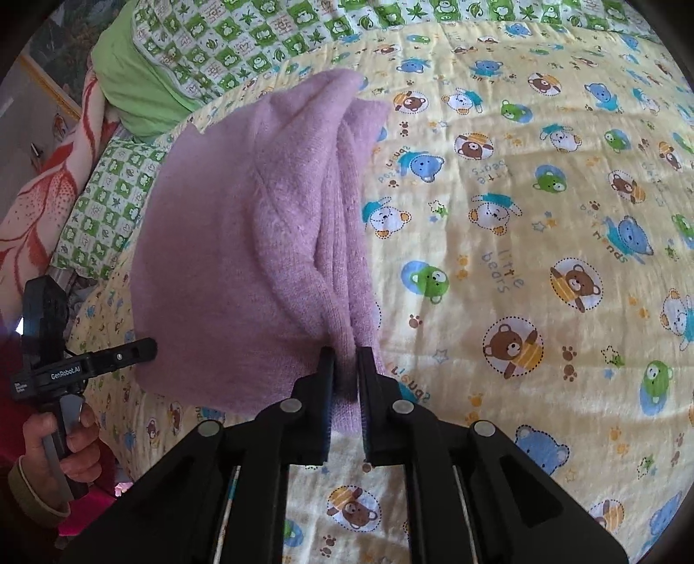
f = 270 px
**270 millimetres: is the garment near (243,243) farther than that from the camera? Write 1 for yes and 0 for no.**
0

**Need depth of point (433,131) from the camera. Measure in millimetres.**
approx. 182 millimetres

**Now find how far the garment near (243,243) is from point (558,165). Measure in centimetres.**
approx. 20.9 centimetres

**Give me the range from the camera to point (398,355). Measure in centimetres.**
approx. 13.6 centimetres

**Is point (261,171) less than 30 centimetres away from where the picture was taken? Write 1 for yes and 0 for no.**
1

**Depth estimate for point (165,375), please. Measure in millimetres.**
approx. 157 millimetres

